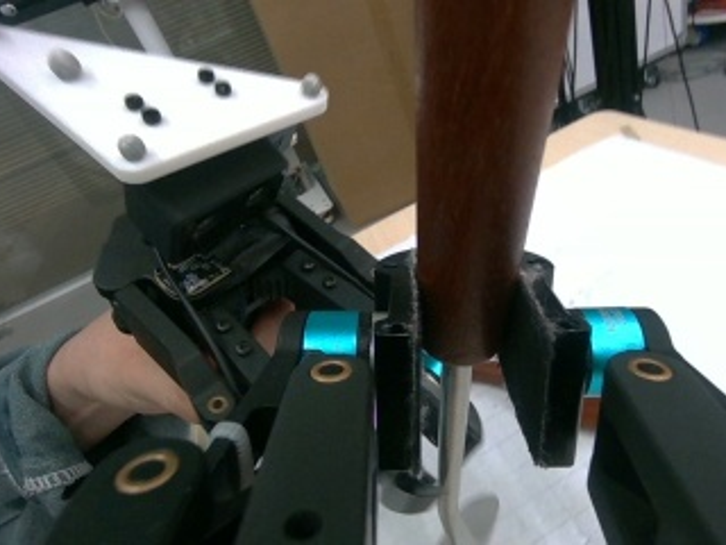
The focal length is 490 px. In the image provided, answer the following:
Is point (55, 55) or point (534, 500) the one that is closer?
point (55, 55)

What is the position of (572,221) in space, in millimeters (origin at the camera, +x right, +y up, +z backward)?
(194, 47, -438)

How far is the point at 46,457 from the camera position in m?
0.250

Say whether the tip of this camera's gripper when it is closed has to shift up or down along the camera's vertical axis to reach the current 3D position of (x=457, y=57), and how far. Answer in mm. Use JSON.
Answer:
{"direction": "up", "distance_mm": 34}

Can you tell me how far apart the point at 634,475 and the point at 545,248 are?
1.247 ft

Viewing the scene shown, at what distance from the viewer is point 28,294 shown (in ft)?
8.190

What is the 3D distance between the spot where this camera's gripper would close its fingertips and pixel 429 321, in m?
0.016

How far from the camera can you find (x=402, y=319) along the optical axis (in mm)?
80

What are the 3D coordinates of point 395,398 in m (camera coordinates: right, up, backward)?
(0.005, -0.020, -0.079)

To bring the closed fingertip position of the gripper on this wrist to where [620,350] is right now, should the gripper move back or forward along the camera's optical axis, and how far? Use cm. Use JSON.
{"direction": "back", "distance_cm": 3.6}

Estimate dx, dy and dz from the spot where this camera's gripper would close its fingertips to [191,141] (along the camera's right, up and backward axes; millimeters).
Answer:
(-62, 39, -18)

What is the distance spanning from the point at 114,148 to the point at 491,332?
0.099 meters

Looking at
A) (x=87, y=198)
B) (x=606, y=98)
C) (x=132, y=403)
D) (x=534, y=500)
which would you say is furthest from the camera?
(x=87, y=198)

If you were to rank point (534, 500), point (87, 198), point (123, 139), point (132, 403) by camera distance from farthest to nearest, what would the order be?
point (87, 198) → point (534, 500) → point (132, 403) → point (123, 139)

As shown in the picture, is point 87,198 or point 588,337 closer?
point 588,337

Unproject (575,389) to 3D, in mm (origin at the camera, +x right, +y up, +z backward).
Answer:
(34, -19, -76)

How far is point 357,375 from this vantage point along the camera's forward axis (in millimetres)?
68

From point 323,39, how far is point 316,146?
1.158ft

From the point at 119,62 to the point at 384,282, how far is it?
101mm

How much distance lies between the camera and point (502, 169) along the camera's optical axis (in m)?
0.071

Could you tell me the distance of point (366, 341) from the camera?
0.082 meters

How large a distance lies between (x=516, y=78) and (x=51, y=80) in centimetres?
12.3

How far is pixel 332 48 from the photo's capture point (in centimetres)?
163.6

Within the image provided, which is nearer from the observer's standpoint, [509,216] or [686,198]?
[509,216]

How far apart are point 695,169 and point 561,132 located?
0.212 m

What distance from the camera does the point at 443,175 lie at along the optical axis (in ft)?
0.247

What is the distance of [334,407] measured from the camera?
6.2 centimetres
